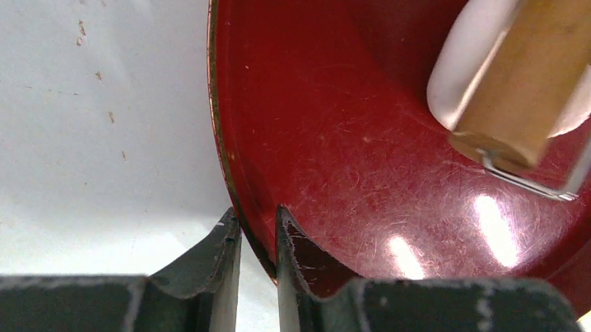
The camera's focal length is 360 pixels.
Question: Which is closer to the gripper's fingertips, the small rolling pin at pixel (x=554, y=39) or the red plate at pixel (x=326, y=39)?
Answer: red plate

